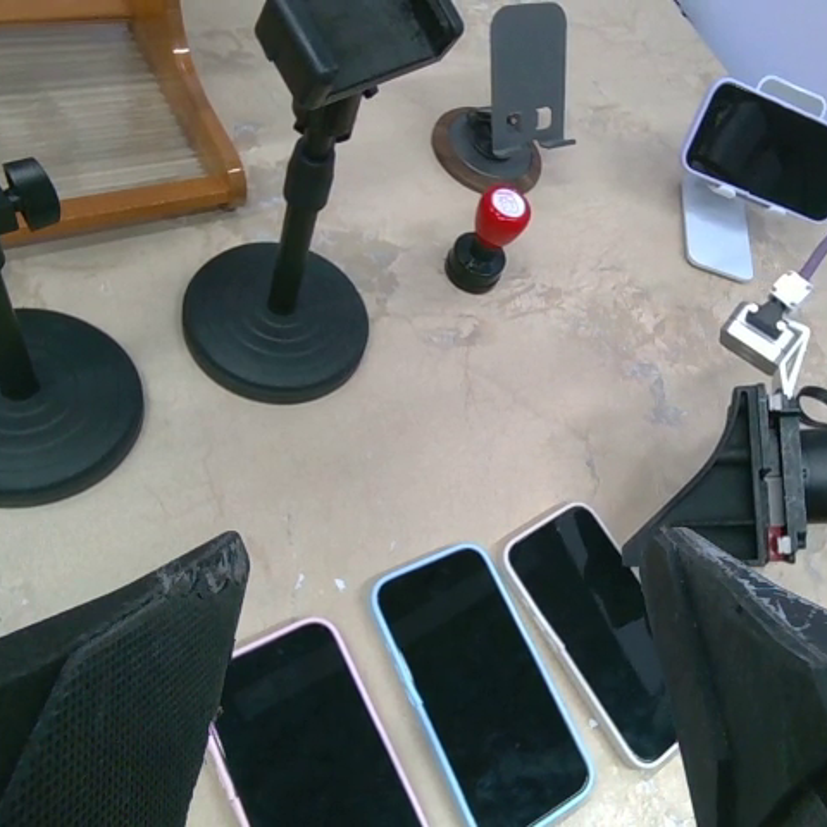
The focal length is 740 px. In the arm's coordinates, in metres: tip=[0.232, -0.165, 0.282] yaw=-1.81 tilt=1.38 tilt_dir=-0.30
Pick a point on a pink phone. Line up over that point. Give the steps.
Pink phone: pixel (309, 724)
Where the gripper would land: (299, 731)
Error right in the picture ≈ 0.004 m
Error up in the picture ≈ 0.003 m
Picture right, in the arm's axes = (cos(yaw), sin(yaw)) = (cos(-1.81), sin(-1.81)) = (-0.237, -0.972)
Picture up, in the arm's axes = (-sin(yaw), cos(yaw)) = (0.972, -0.237)
Move = error right · picture right + error up · picture up = 0.004 · (-0.237, -0.972) + 0.003 · (0.972, -0.237) = (0.002, -0.005) m
New position = tip + move = (0.232, -0.165) + (0.002, -0.005) = (0.234, -0.170) m
Distance to move = √(0.002² + (-0.005)²) = 0.005 m
Lined up already (within 0.02 m)? 0.005 < 0.02, so yes
